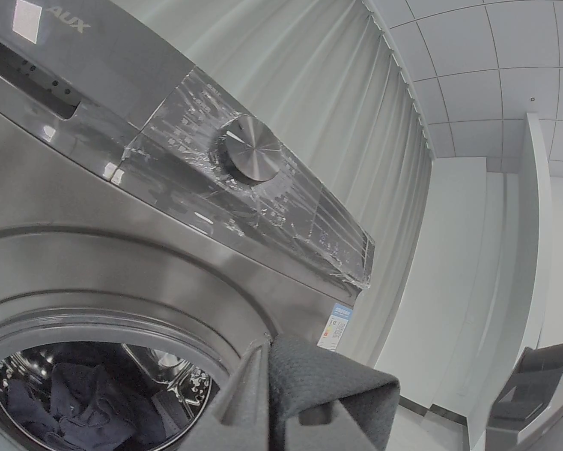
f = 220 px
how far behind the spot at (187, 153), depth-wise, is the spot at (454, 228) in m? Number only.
1.894

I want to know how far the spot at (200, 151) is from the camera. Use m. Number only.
0.157

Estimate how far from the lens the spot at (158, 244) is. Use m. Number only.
0.153

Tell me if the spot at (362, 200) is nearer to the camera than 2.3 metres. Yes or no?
Yes

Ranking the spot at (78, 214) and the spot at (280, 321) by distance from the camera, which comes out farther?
spot at (280, 321)

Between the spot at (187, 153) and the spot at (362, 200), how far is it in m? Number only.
1.325

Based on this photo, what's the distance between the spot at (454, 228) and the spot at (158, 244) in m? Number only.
2.724

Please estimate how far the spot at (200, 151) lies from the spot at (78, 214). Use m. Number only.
0.098

